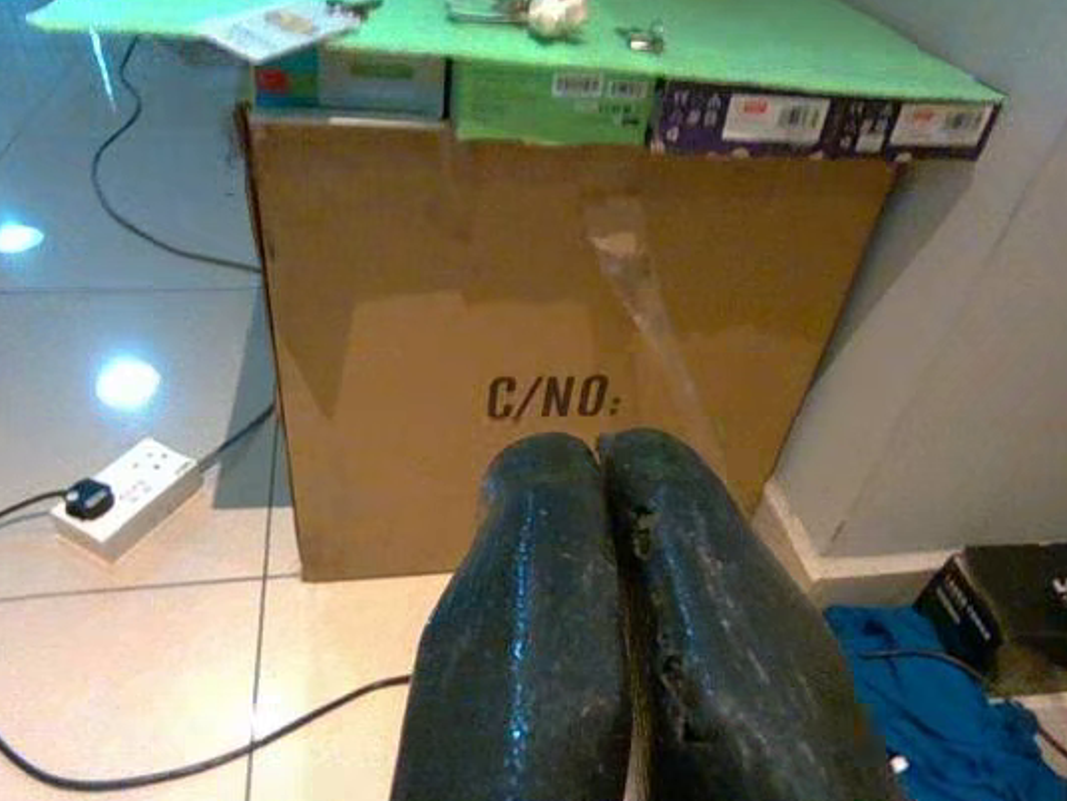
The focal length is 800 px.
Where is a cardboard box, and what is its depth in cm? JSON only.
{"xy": [448, 315], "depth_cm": 65.8}
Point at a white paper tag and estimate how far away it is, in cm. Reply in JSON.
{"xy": [795, 120], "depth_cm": 54.4}
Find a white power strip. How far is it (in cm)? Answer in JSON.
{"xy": [152, 479], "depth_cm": 90.3}
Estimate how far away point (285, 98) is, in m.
0.51
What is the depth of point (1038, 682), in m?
0.83
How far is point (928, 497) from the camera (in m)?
0.79
